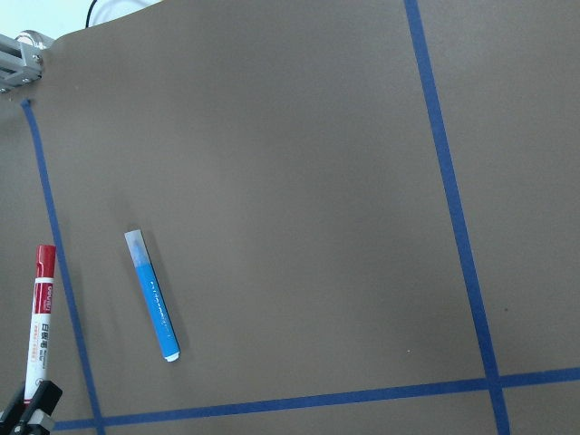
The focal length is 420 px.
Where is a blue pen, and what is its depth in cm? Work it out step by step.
Pixel: (149, 285)
Endpoints: (132, 231), (173, 360)
Size in pixels = √((173 - 132)² + (360 - 231)²) = 135 px
Actual size ≈ 13.2 cm
Distance from the camera = focal length × actual size / size in pixels = 420 × 13.2 / 135 = 41.1 cm
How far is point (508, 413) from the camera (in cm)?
33.7
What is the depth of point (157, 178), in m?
0.416
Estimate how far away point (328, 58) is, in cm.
36.5
